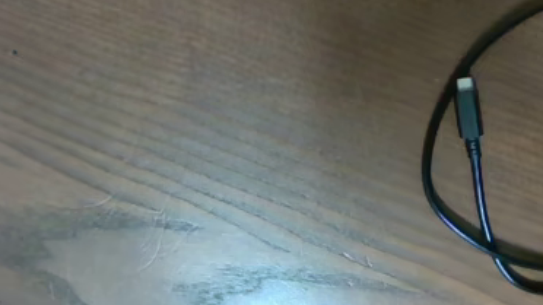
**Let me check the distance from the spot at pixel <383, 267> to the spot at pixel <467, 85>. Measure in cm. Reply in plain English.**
The distance is about 9.3 centimetres.

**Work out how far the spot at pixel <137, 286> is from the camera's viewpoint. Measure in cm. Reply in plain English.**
Approximately 22.7 centimetres.

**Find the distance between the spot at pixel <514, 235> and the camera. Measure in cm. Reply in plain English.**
Around 21.4 centimetres.

